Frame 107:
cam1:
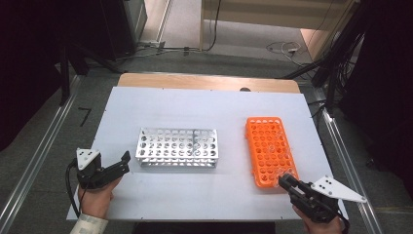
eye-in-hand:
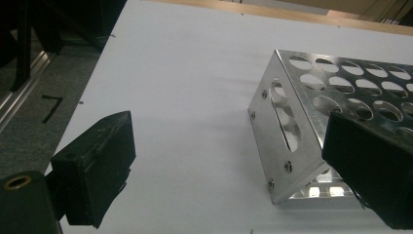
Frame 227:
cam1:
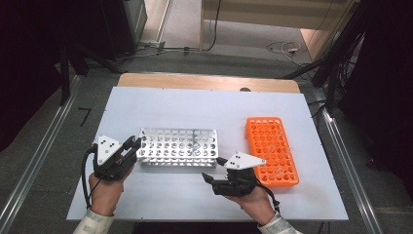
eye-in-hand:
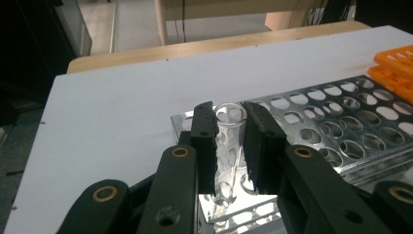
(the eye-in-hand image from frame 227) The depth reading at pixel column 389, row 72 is 34.7 cm.
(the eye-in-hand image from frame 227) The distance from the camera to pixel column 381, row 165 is 19.6 cm.
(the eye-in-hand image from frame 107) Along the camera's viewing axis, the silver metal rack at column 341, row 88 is 15.0 cm out.
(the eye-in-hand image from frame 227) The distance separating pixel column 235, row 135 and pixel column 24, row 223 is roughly 22.4 cm.
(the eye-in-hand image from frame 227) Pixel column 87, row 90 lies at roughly 34.2 cm from the camera.
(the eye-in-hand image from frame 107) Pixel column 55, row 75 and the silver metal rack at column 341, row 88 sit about 138.2 cm from each other.
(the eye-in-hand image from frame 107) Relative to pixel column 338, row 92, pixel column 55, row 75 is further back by 101.0 cm.
